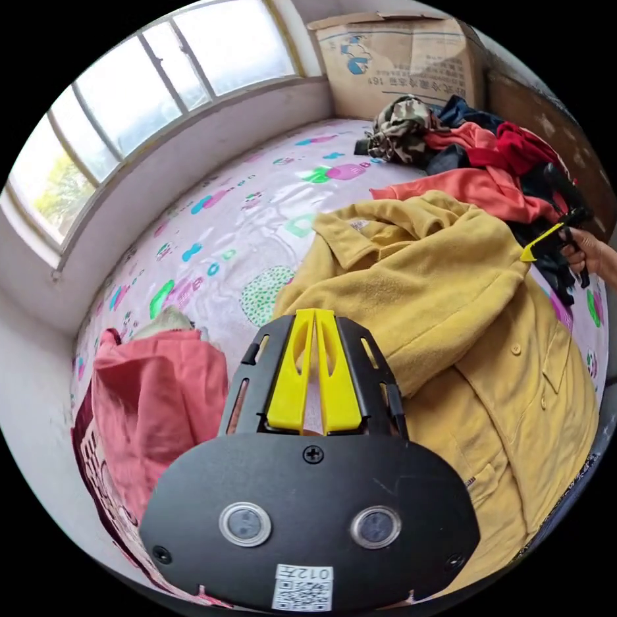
**Report the depth value at the point at (243, 326). Use inches. Return JSON.**
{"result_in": 13.7}

**Depth estimate for the point at (398, 233), please. Use inches. Return JSON.**
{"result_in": 12.6}

**Of the point at (203, 224) and the point at (142, 332), which sits deeper in the scene? Return JSON.**
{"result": "point at (203, 224)"}

**Need the closer of the point at (375, 258) and the point at (303, 224) to the camera. Return JSON.**
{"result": "point at (375, 258)"}

**10 inches: is the point at (191, 425) farther than that from the camera? Return JSON.**
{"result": false}

